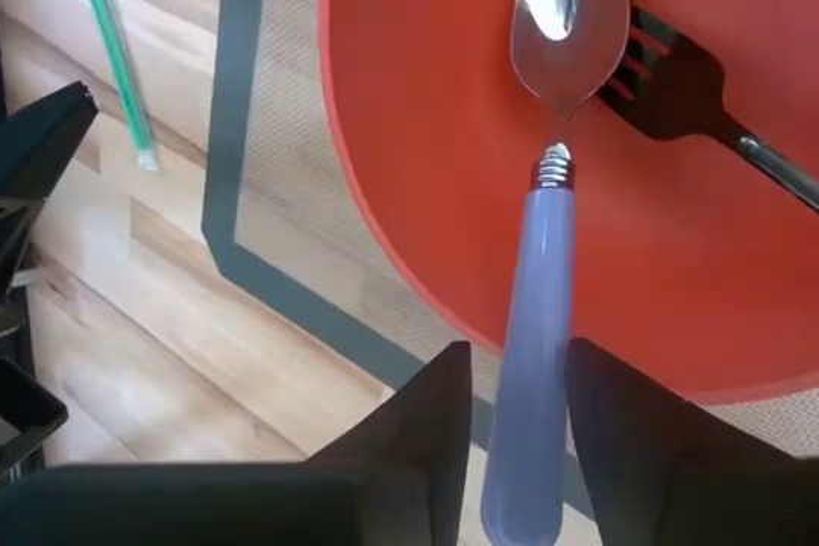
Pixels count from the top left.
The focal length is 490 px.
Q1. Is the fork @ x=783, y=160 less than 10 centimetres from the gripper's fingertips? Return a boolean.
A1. True

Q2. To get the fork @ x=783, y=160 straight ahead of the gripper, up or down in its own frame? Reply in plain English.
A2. To aim directly at the fork @ x=783, y=160, the end effector must shift, in its own frame, up.

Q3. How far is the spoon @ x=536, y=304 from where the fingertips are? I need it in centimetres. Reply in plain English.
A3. Straight-line range from the fingertips to the spoon @ x=536, y=304: 1.3 centimetres.

